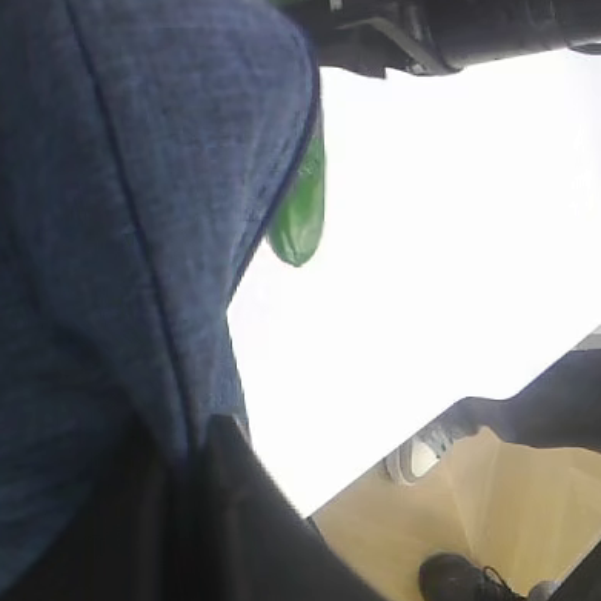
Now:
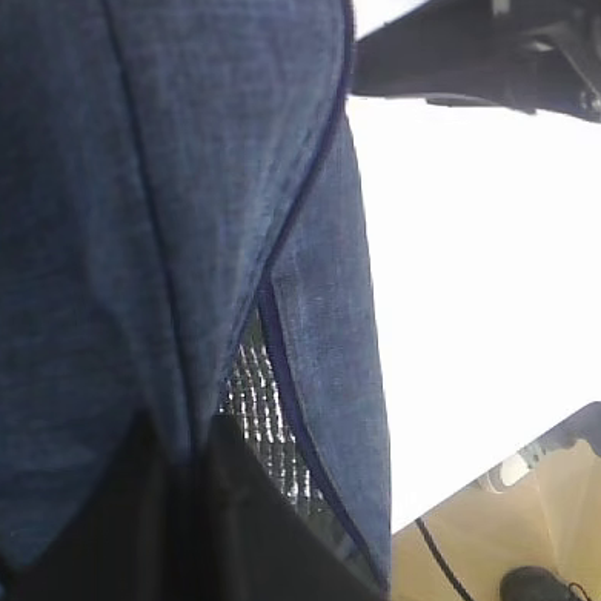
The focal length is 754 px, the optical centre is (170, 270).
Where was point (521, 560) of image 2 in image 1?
[436, 548]
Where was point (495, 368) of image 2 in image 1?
[363, 373]
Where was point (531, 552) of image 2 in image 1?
[444, 540]
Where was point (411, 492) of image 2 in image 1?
hidden
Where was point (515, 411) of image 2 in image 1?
[386, 414]
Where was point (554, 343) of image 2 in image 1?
[420, 344]
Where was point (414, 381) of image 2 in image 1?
[281, 394]
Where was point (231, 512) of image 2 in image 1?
on the gripper
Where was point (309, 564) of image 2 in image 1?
on the gripper
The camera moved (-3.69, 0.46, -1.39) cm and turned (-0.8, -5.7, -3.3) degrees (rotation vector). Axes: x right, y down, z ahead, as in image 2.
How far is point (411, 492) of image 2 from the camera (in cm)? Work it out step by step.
Same point in image 1: hidden, so can't triangulate
Depth ≈ 41.5 cm
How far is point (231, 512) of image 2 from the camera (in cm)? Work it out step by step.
Same point in image 1: it moves with the camera, so can't triangulate
Depth ≈ 8.7 cm
